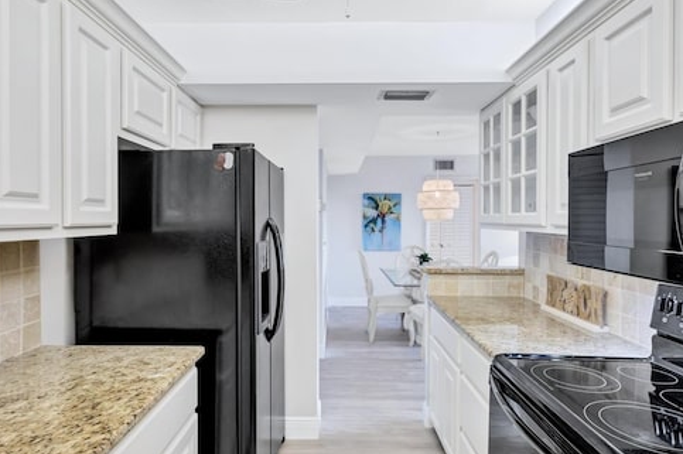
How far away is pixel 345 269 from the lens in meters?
7.81

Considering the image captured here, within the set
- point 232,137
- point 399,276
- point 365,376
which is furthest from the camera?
point 399,276

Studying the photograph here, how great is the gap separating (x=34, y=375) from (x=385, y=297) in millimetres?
4460

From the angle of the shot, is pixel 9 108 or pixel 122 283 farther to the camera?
pixel 122 283

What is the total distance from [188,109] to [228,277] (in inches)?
52.0

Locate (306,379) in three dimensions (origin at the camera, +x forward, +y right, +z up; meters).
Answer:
(3.14, -0.24, -1.02)

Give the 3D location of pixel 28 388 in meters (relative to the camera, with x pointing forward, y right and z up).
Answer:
(1.37, -0.92, -0.47)

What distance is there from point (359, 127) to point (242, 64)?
138cm

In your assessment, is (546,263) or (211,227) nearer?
(211,227)

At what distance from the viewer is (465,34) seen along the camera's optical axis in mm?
2681

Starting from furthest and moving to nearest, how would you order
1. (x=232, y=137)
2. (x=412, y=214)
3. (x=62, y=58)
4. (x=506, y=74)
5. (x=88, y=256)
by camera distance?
(x=412, y=214), (x=232, y=137), (x=506, y=74), (x=88, y=256), (x=62, y=58)

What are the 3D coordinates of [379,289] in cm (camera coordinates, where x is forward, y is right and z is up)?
(771, 62, -102)

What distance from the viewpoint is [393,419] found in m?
3.37

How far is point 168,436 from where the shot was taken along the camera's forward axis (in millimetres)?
1470

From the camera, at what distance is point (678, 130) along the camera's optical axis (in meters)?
1.23

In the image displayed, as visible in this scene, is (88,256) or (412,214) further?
(412,214)

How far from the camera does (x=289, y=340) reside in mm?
3130

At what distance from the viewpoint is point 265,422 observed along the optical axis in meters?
2.39

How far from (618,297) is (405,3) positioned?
5.77 ft

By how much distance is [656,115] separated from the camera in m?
1.42

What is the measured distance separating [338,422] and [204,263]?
1870 mm

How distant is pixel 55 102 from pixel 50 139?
4.7 inches

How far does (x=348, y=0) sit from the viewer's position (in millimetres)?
2428
